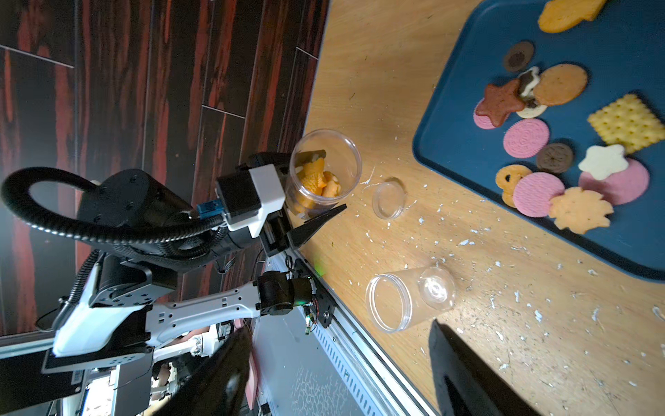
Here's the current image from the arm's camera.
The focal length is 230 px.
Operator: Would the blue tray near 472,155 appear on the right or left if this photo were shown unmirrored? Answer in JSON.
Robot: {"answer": "right"}
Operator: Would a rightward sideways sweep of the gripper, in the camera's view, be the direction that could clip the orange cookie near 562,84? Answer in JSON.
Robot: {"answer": "yes"}
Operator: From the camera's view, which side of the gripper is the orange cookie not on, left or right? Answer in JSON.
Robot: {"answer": "left"}
